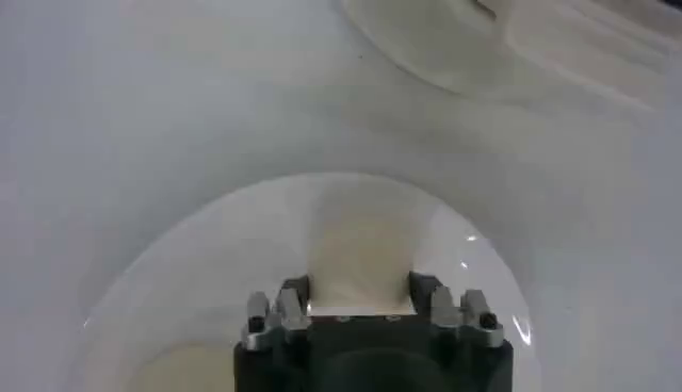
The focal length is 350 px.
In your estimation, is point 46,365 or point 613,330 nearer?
point 46,365

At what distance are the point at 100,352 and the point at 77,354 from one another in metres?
0.01

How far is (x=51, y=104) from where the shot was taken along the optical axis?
0.20 meters

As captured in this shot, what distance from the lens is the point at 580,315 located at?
0.29 metres

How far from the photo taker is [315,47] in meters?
0.24

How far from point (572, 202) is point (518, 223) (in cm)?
5.8

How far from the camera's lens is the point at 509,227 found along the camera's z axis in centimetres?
27.3

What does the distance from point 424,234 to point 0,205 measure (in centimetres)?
25.1

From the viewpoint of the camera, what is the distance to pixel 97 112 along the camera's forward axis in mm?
203

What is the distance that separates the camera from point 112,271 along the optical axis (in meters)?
0.20

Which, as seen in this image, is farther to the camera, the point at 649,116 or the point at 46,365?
the point at 649,116

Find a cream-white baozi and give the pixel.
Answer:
(359, 261)

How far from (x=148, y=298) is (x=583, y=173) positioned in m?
0.34

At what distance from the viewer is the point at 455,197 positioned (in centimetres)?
26.1

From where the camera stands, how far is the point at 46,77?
0.646ft

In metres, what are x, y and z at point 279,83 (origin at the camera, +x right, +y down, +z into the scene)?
(-0.042, -0.078, 0.230)

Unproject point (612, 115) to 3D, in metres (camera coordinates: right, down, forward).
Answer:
(0.237, -0.075, 0.302)
